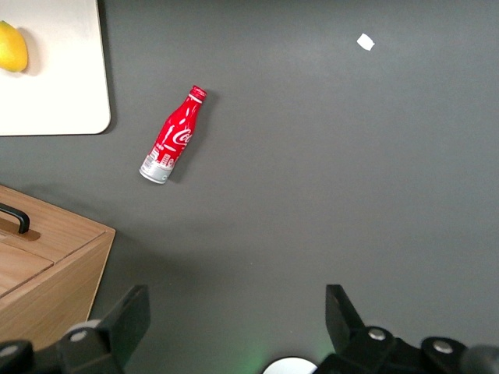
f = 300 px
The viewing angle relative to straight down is 11°.
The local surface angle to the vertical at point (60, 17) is 89°.
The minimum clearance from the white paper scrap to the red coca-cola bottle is 0.286m.
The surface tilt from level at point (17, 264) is 84°.
